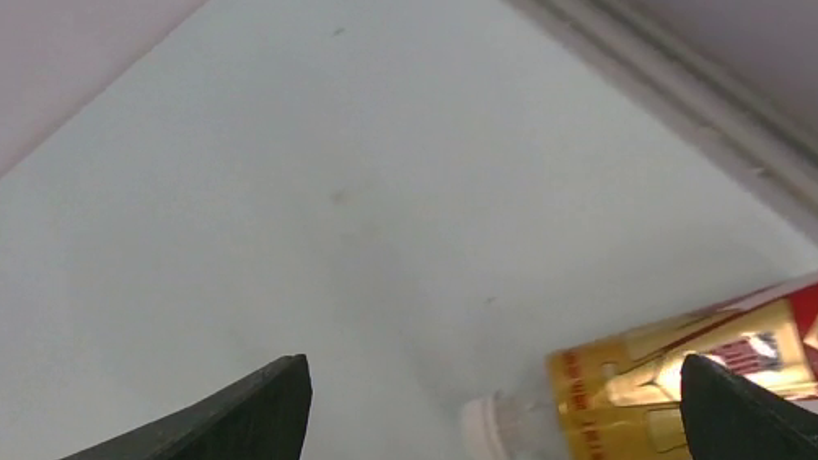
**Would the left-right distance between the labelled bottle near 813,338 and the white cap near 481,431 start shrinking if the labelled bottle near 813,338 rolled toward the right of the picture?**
no

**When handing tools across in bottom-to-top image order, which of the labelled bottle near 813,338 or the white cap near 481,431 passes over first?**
the white cap

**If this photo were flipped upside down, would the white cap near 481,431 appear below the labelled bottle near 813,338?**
no

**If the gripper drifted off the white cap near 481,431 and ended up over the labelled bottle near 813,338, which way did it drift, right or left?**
right

